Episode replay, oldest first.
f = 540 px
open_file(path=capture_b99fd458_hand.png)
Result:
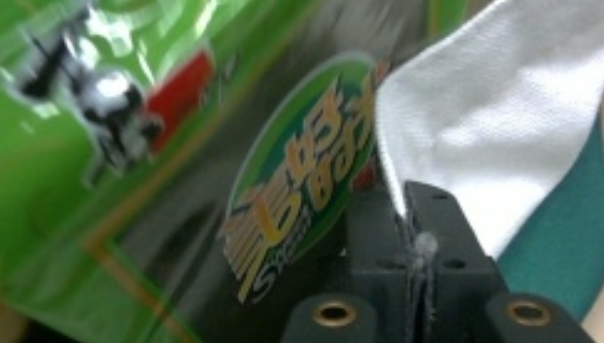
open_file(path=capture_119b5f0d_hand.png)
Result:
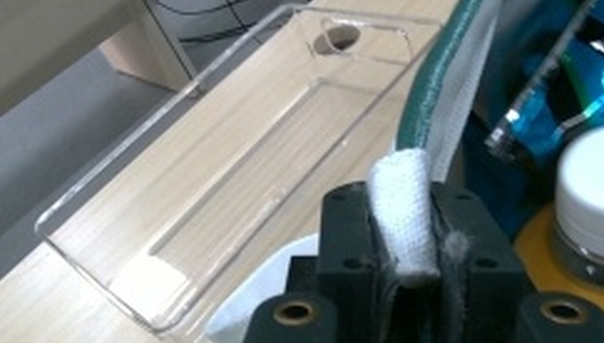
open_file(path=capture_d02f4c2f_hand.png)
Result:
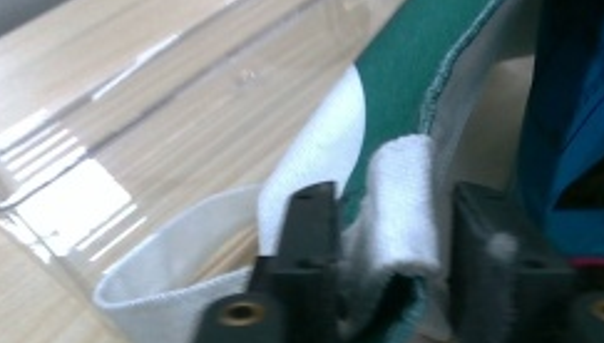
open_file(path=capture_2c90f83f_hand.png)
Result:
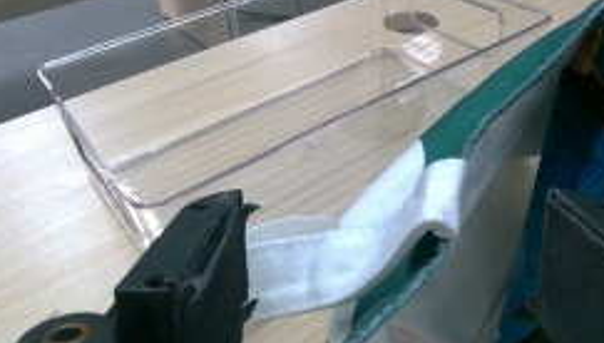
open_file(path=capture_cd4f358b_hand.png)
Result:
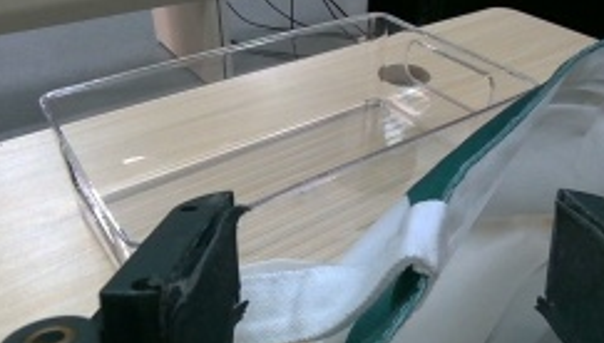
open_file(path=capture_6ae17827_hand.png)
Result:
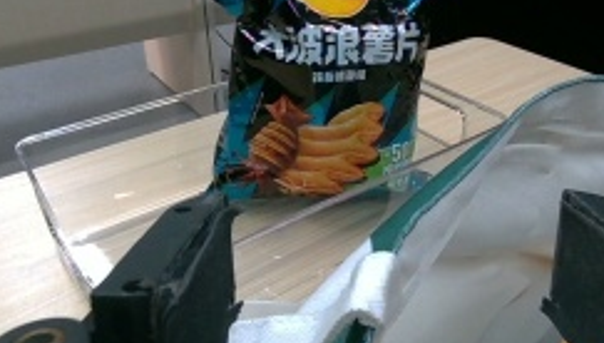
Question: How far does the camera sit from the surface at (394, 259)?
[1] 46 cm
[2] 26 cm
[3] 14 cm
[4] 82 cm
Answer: [3]

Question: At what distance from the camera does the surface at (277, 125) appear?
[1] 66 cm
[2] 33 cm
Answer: [2]

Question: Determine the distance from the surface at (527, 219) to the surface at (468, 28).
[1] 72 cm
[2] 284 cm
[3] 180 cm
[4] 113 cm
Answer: [4]

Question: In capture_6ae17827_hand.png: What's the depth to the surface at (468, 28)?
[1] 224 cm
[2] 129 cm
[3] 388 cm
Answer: [2]

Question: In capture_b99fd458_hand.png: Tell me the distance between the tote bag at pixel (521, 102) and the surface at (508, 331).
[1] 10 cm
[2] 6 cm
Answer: [1]

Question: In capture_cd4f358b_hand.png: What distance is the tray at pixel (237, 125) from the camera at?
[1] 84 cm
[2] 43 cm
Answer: [2]

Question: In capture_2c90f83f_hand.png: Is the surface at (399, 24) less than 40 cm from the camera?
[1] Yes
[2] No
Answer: [2]

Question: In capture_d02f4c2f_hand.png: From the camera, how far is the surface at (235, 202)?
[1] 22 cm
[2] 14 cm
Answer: [1]

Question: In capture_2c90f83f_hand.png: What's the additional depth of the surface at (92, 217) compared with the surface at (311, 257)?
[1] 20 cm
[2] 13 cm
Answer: [1]

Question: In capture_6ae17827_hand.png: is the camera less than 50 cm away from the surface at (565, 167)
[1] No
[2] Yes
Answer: [2]

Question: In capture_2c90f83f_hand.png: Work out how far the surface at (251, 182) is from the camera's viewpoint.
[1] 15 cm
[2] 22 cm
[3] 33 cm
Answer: [3]

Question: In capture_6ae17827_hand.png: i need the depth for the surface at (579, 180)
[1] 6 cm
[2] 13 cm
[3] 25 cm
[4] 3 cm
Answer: [3]

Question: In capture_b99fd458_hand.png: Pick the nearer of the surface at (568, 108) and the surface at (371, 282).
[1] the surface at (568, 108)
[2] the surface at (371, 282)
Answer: [2]

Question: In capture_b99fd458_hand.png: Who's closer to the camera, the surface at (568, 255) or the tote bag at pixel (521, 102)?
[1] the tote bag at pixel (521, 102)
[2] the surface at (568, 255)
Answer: [1]

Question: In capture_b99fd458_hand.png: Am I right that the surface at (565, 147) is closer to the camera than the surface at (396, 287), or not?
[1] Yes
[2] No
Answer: [2]

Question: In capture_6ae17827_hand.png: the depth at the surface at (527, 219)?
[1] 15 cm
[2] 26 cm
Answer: [2]

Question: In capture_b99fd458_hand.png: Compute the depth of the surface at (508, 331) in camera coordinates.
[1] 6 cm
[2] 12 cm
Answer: [1]

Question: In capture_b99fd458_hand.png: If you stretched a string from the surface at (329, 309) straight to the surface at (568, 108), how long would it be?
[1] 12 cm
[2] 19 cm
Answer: [1]

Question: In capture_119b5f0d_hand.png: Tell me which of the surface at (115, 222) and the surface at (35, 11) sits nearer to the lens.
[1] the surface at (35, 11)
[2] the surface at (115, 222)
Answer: [2]

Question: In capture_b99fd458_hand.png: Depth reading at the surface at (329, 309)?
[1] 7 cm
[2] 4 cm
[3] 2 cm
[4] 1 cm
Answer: [1]

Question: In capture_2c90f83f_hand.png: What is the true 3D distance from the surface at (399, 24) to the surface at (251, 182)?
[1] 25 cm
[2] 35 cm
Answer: [1]

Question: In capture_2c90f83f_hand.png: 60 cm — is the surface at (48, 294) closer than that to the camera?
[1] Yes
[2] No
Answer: [1]

